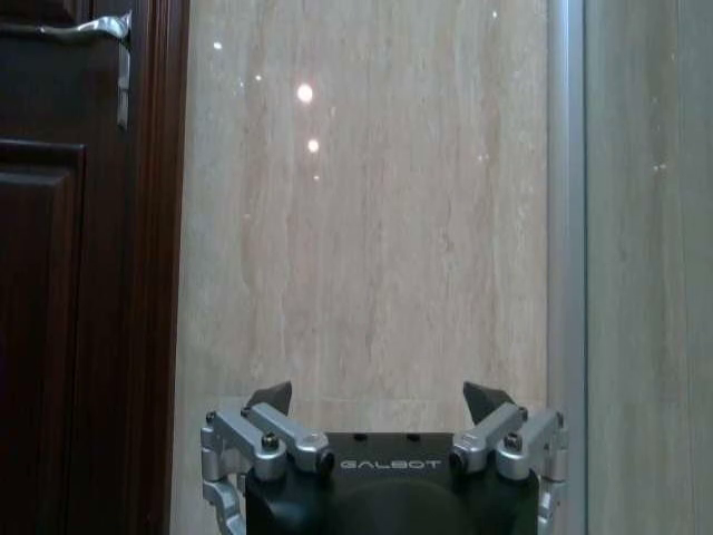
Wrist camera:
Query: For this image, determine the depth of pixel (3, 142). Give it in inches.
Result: About 21.7 in from the camera.
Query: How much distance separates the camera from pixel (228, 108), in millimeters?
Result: 485 mm, roughly.
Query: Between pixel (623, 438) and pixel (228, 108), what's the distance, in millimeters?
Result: It comes to 647 mm.
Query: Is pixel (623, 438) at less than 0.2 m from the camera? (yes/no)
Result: no
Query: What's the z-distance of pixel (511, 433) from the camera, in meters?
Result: Around 0.141 m.
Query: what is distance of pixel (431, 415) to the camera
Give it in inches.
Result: Its depth is about 19.2 in.
